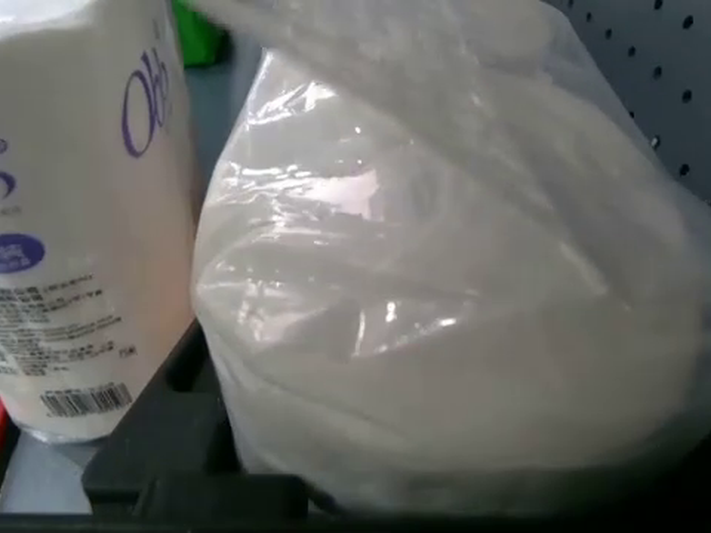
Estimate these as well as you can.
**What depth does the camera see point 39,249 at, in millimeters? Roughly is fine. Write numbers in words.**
One hundred twenty-two millimetres

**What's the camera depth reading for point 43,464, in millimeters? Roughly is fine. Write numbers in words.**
One hundred eighty millimetres

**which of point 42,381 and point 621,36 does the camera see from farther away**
Point 621,36

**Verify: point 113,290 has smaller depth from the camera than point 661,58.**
Yes

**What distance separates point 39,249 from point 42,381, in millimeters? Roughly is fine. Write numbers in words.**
Fifty-seven millimetres

